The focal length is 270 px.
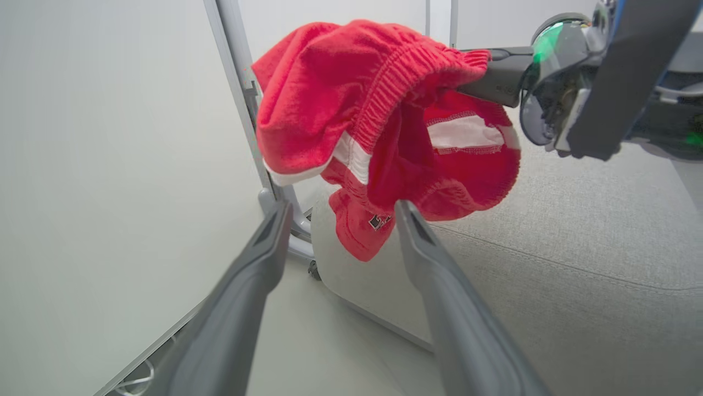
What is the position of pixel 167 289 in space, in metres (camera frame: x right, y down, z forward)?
(-0.388, 0.213, 0.552)

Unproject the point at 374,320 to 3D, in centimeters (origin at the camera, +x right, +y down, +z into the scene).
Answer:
(4.8, 27.5, 55.5)

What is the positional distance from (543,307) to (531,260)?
52 millimetres

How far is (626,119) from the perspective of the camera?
10.8cm

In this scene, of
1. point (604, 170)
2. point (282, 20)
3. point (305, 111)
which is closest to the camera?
point (305, 111)

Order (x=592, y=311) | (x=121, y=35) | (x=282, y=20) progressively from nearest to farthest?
(x=592, y=311) → (x=121, y=35) → (x=282, y=20)

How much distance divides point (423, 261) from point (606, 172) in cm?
43.9

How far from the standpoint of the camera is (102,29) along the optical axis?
388 mm

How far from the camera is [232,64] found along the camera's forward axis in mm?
578

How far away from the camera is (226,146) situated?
0.602 meters

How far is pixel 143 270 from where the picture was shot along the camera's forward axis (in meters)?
0.506

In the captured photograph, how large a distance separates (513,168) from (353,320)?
56.1cm

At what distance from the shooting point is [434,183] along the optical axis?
15.5 cm

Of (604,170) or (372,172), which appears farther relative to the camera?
(604,170)

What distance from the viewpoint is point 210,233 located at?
0.612m

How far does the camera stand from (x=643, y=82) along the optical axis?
0.099 m

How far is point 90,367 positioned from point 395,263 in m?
0.585

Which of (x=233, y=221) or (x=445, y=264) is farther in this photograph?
(x=233, y=221)

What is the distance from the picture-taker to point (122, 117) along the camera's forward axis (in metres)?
0.434

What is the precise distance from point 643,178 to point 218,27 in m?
0.762

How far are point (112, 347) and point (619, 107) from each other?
2.482ft

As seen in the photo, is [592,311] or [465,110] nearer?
[465,110]

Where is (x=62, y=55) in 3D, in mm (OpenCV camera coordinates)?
(-415, -191, 357)
